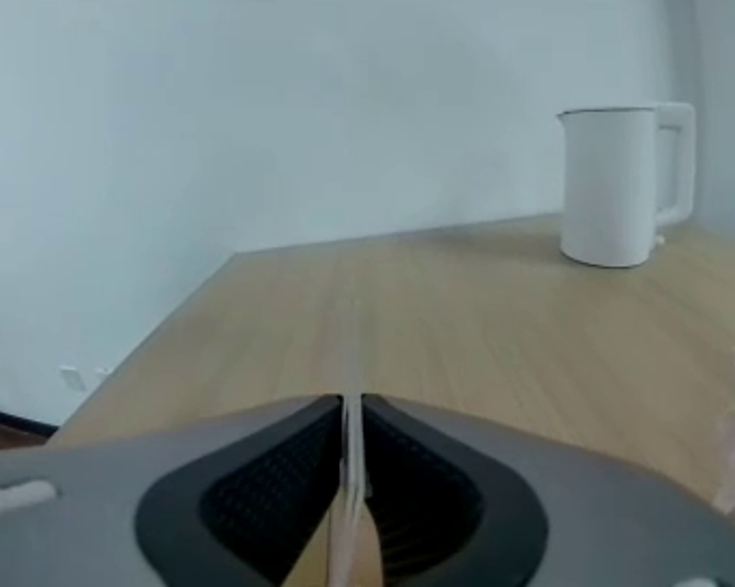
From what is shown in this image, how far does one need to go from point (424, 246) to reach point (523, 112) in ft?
1.228

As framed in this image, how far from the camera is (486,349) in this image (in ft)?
1.036

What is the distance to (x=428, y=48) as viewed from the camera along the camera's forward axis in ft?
1.755

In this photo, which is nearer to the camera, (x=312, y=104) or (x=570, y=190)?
(x=570, y=190)

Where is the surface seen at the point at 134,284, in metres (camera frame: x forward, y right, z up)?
(0.744, -0.614, 0.005)

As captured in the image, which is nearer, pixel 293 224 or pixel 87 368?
pixel 293 224

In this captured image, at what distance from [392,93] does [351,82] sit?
86mm

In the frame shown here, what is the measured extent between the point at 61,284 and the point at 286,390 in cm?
94.4

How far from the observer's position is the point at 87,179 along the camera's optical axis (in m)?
0.615

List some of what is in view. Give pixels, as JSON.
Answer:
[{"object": "card", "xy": [347, 493]}]

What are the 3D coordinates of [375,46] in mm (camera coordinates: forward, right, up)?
(531, 21, 487)

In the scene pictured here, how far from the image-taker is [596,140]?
357 millimetres

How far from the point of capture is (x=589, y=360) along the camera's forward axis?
0.897 ft

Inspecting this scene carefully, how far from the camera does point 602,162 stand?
36.3 cm

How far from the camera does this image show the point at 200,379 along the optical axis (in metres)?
0.318

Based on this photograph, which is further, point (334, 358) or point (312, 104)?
point (312, 104)

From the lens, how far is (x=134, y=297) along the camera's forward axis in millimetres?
760

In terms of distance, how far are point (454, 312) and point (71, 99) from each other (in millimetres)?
964
